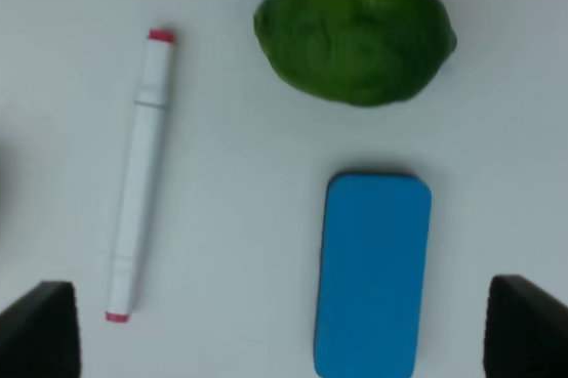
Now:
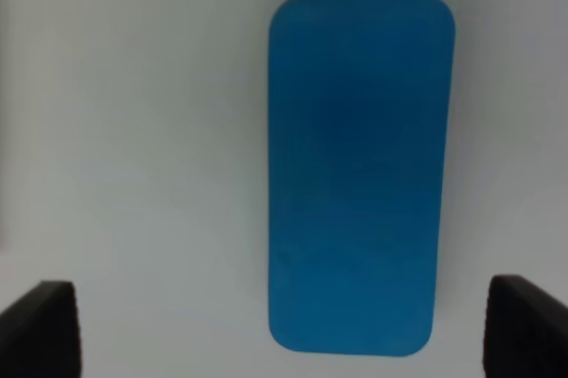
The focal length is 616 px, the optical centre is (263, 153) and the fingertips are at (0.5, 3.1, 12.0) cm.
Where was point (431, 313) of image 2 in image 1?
[414, 357]
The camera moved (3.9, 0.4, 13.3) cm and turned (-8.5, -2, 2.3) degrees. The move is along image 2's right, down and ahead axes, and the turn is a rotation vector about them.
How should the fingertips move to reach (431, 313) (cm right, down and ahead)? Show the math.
Match in image 1: (414, 357)
Lens distortion: small
Without the rotation = (414, 357) rotated by (8.5, 2, -2.3) degrees = (437, 255)
Shift in y = 255 - 313 = -58 px
Pixels from centre = 255 - 153 = 102 px
Depth = (focal length × move down - pixels from centre × move ahead) / shift = (616 × 0.4 - 102 × 13.3) / (-58) = (246.4 - 1356.6) / (-58) = -1110.2 / (-58) = 19.1 cm
Right of the camera = (x - centre x) × depth / focal length = (431 - 263) × 19.1 / 616 = 5.2 cm
Down from the camera = (y - centre y) × depth / focal length = (313 - 153) × 19.1 / 616 = 5.0 cm
From the fingertips = (right, down, depth) - fingertips = (5.2, 5.0, 19.1) - (0.5, 3.1, 12.0) = (4.7, 1.9, 7.1) cm
Would closing now pinch that exact spot? no
